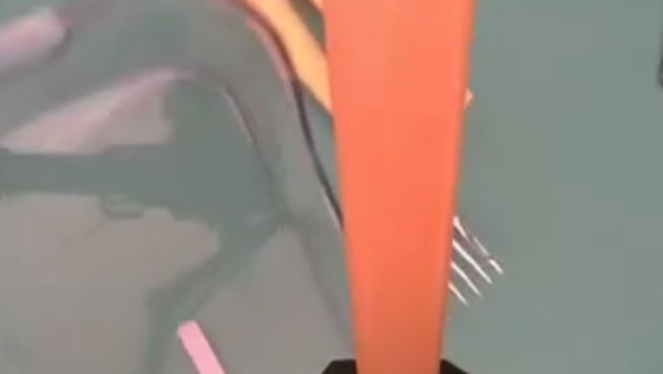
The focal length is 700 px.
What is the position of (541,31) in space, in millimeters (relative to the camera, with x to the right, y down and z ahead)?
(91, -67, 313)

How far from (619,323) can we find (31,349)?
0.908 ft

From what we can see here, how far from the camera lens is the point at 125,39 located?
27.8 cm

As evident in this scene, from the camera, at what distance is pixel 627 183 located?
0.332 meters

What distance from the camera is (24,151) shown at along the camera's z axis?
275 millimetres

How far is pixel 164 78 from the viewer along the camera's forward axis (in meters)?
0.282

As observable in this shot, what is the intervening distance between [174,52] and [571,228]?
0.643 ft

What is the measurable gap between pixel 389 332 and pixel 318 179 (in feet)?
0.736

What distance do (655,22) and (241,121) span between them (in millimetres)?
190

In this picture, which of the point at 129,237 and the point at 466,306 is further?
the point at 466,306

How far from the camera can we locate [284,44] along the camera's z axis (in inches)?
11.19

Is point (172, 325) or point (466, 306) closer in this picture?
point (172, 325)

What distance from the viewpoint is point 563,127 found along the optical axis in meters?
0.321

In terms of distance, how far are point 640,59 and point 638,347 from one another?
0.142 meters

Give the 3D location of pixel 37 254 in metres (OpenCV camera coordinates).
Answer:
(-0.120, 0.028, 0.279)

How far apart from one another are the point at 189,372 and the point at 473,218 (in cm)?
14.5

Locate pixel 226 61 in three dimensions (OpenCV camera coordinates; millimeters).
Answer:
(-42, -50, 286)

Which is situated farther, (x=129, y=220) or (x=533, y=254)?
(x=533, y=254)

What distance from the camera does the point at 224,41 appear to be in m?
0.285

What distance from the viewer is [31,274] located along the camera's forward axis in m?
0.280

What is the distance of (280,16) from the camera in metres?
0.280
